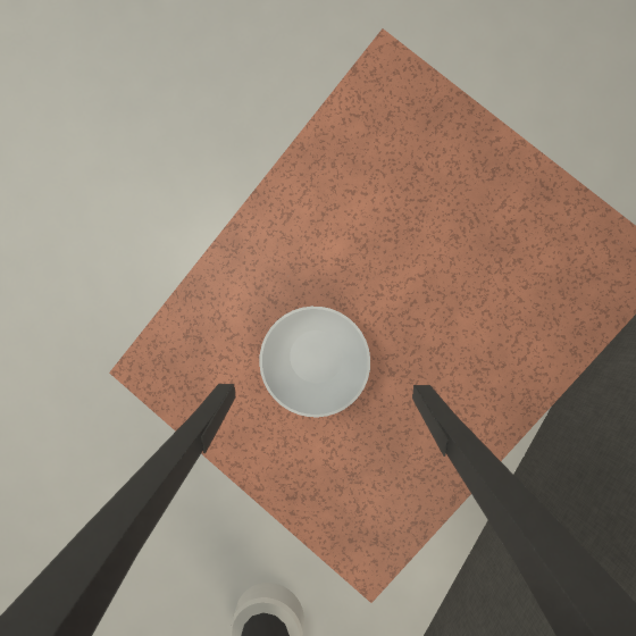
To center the gripper on point column 593, row 293, go left or right?
Answer: right
Is the fingertip distance to the bowl @ column 315, row 361 shorter than 25 cm?
Answer: yes
Along the approach direction, how far must the gripper still advance to reach point column 232, row 417, in centimeters? Digits only.
Answer: 14.0
Which way in the onboard image, up or down, gets the tool pointing at point column 567, row 126?
Answer: up
Please report the left/right offset of point column 232, row 417 from the gripper. Measure in centimeters.
Answer: left by 11.6
In this camera frame, is point column 593, row 293 above or below where the gripper is pointing, i.e. should it move up or down?
Answer: up
Let me know the depth of point column 567, row 126. Measure in centimeters. Digits only.
Answer: 30.3
Is point column 567, row 126 further left than the gripper is?
Answer: no
